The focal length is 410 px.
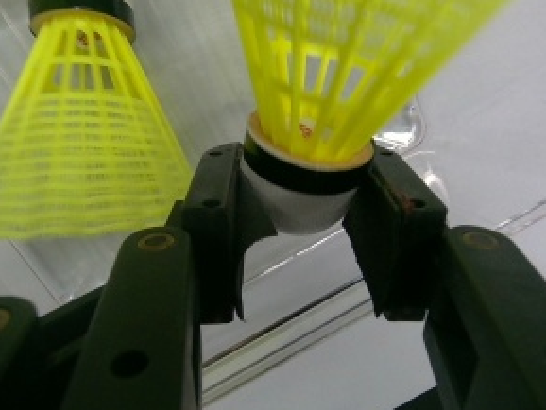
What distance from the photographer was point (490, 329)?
5.9cm

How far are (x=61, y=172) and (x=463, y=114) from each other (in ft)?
0.479

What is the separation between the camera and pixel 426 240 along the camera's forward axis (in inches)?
3.18

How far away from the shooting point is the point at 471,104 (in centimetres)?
16.3

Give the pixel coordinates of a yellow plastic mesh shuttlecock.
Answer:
(348, 63)

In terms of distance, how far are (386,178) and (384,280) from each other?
2.3cm

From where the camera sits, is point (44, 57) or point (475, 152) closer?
point (44, 57)

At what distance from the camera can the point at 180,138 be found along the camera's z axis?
14.5 centimetres

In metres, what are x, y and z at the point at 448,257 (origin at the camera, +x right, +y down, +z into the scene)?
(0.033, 0.010, 0.075)

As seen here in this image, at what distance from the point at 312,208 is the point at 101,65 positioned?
0.061 m

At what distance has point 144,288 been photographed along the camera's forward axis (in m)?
0.065

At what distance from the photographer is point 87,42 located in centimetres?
10.3

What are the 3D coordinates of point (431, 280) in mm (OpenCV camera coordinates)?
(32, 15, 83)

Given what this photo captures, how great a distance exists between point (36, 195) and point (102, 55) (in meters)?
0.039

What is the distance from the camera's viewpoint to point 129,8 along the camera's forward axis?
10.5 cm

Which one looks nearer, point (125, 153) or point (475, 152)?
point (125, 153)

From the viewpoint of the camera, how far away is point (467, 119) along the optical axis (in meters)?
0.164

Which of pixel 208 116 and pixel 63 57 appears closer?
pixel 63 57

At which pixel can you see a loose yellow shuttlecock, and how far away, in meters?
(78, 138), 0.088 meters
